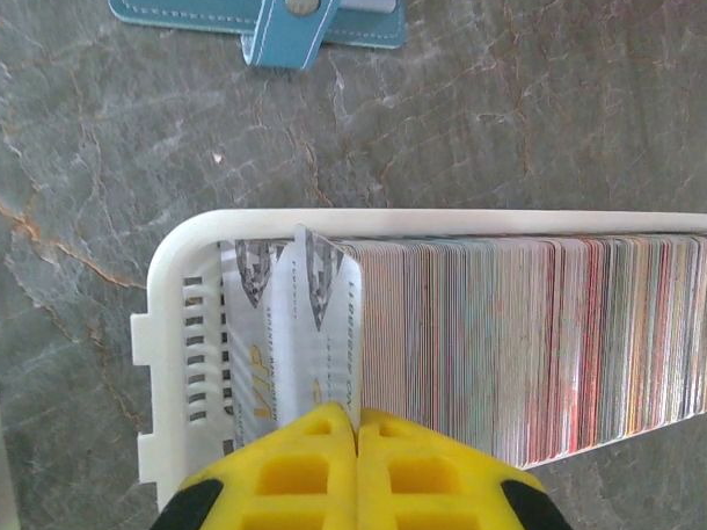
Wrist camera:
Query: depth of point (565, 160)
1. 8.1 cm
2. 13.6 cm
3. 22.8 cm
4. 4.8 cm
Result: 3.
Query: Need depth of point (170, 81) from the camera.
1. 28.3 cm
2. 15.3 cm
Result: 2.
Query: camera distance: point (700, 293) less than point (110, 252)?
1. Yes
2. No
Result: 2.
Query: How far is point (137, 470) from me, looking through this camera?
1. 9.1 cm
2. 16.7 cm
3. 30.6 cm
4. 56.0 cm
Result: 2.
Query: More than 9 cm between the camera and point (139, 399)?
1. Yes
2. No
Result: 1.
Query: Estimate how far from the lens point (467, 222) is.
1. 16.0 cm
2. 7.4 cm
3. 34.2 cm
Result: 1.
